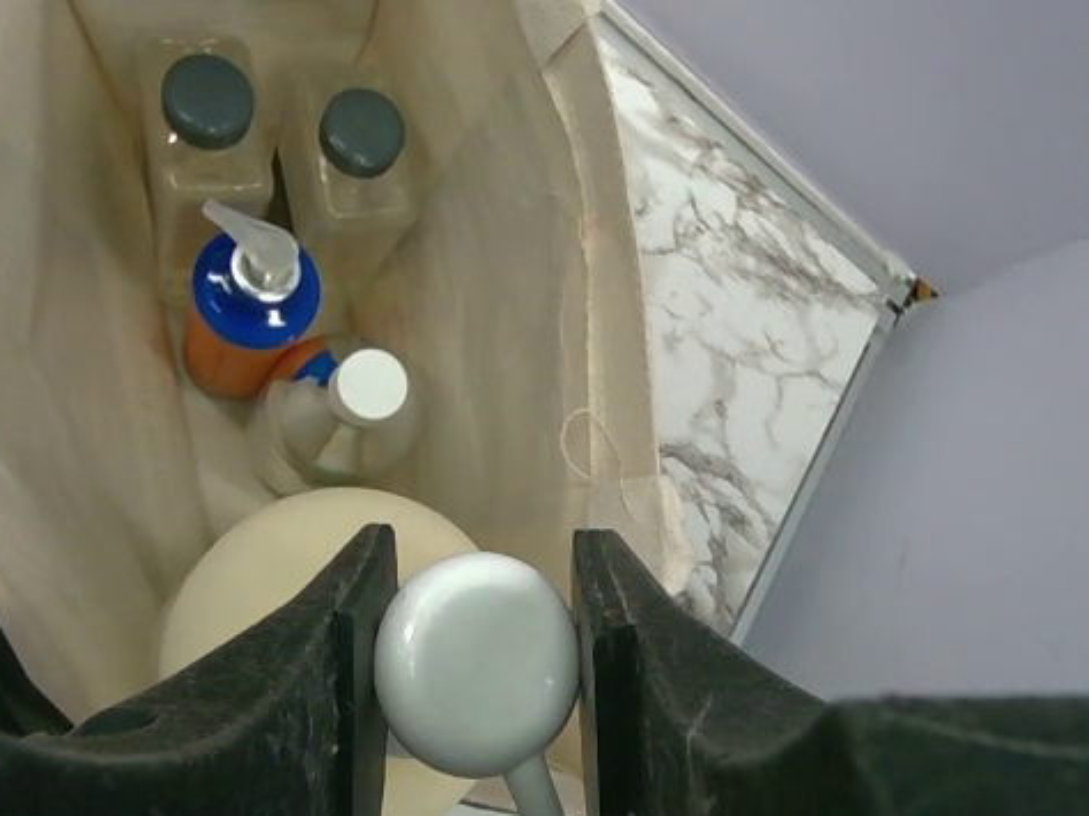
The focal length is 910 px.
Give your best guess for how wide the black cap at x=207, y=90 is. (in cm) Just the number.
3.5
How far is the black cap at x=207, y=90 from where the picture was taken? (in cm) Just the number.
35.9
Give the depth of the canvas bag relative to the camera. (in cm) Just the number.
30.9
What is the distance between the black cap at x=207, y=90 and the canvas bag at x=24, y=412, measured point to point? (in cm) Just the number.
14.6
